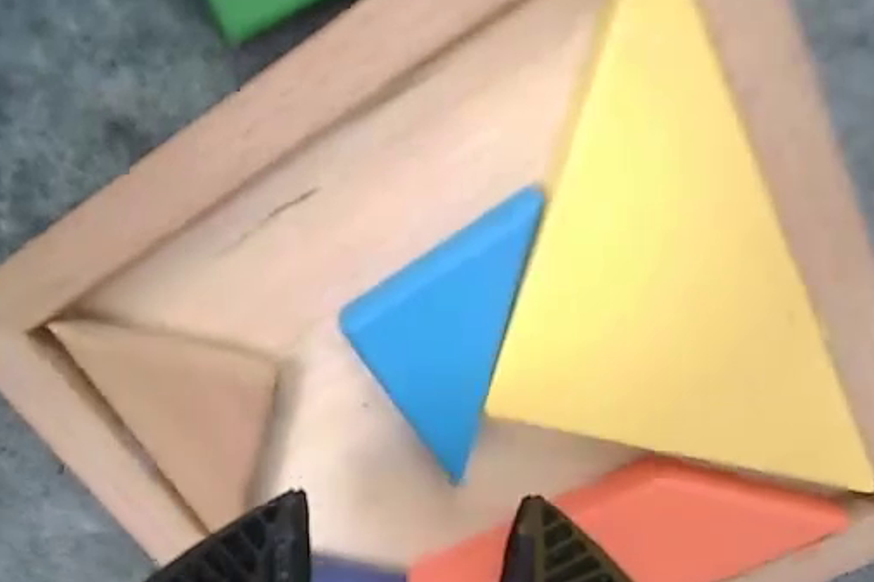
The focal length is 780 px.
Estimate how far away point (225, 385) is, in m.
0.122
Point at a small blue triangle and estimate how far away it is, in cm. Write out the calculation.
Position in the image: (425, 330)
Endpoints: (363, 297), (501, 337)
Apparent size = √((501 - 363)² + (337 - 297)²) = 144 px
Physical size ≈ 2.2 cm
Depth = focal length × physical size / apparent size = 780 × 2.2 / 144 = 11.9 cm
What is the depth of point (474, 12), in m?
0.101
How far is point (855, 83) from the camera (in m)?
0.109
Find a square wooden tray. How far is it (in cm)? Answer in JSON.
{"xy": [425, 106], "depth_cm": 10.9}
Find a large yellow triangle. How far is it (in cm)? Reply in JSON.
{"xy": [664, 330], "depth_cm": 11.7}
